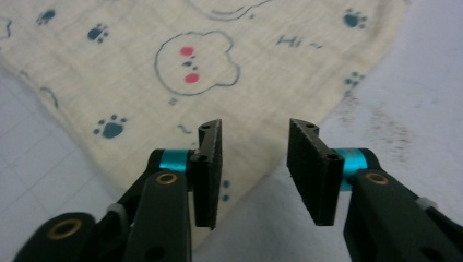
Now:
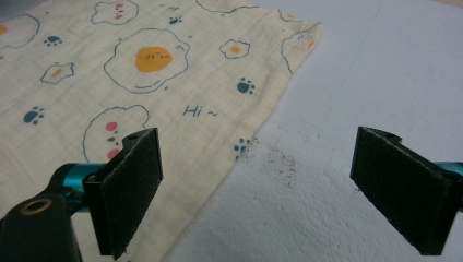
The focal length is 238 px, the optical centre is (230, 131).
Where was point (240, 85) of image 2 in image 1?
[347, 18]
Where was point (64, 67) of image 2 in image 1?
out of view
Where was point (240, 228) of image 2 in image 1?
hidden
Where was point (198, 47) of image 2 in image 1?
out of view
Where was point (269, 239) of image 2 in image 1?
hidden
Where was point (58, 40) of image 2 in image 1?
out of view
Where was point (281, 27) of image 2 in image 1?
out of view
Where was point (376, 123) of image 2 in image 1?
out of view
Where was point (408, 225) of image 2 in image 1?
on the gripper
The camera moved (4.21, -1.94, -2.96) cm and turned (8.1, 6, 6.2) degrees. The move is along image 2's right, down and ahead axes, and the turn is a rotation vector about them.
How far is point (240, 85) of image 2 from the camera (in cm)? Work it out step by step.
In image 1: (347, 18)
Lens distortion: small
Without the rotation = (347, 18) rotated by (-8.1, -6, -6.2) degrees = (302, 51)
Shift in x = 302 − 240 = 62 px
Pixels from centre = 302 − 230 = 72 px
Depth = (focal length × move right − pixels from centre × move ahead) / shift = (238 × 4.21 − 72 × (-2.96)) / 62 = (1001.98 − (-213.12)) / 62 = 1215.1 / 62 = 19.6 cm
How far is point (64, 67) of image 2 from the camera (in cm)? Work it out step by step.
In image 1: out of view, so can't triangulate
Depth by eye ≈ 20.8 cm
